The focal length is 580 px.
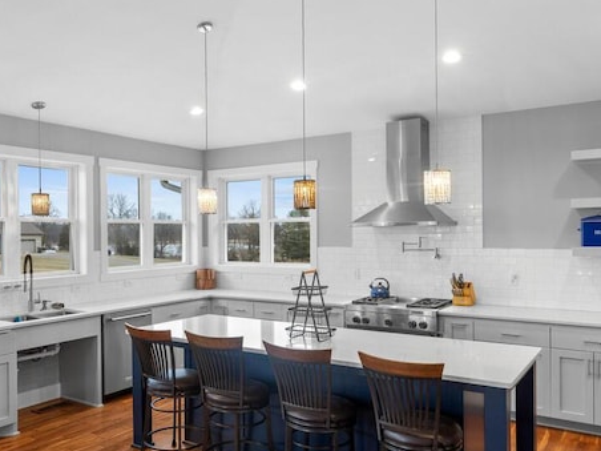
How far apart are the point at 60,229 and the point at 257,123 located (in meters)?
2.30

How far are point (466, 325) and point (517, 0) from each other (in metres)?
2.83

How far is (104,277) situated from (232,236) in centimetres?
195

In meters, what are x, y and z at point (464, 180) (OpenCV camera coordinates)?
(1.58, -0.43, 5.76)

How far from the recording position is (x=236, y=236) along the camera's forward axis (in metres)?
7.46

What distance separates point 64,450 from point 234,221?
381 cm

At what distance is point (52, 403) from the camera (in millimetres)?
5264

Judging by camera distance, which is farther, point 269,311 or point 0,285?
point 269,311

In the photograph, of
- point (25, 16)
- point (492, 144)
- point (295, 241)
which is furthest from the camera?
point (295, 241)

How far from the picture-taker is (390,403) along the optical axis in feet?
9.43

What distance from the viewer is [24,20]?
10.3ft

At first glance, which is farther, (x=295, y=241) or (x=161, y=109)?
(x=295, y=241)

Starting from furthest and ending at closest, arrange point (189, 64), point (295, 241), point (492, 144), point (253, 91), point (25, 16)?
1. point (295, 241)
2. point (492, 144)
3. point (253, 91)
4. point (189, 64)
5. point (25, 16)

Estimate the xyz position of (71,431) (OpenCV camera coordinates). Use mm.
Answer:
(-1867, 1677, 4504)

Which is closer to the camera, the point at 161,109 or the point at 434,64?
the point at 434,64

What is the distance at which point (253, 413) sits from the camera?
3.85m

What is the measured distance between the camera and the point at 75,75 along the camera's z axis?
4.13 m

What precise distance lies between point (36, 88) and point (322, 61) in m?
2.22

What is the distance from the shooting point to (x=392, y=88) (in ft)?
15.6

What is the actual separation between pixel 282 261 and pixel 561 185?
3.17m

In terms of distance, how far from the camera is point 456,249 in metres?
5.78

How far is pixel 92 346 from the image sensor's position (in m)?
5.20

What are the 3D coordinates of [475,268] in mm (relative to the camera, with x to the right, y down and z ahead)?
(1676, 416, 5683)
